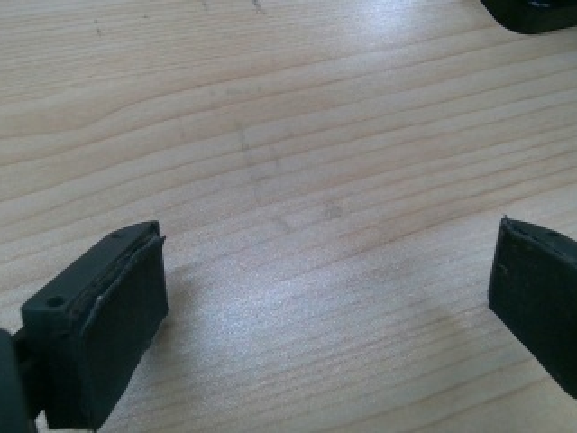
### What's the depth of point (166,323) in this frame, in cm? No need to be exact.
11

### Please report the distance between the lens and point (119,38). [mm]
150

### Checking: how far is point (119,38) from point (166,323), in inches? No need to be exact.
4

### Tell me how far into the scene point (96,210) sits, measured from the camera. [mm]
120

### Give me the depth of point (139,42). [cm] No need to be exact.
15

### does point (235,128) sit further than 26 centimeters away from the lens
No

